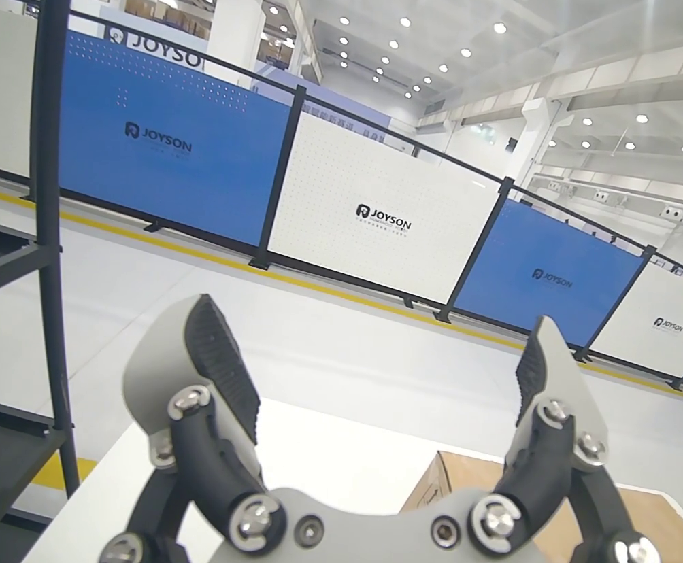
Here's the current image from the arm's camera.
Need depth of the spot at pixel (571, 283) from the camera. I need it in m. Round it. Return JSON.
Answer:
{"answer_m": 2.5}
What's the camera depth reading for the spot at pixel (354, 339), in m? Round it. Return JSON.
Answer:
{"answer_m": 2.0}
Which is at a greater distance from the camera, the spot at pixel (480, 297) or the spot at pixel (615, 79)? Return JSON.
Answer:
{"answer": "spot at pixel (615, 79)"}
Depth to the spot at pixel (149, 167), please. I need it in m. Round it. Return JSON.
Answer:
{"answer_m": 2.2}
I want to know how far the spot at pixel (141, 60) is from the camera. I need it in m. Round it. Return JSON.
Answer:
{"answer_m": 1.9}
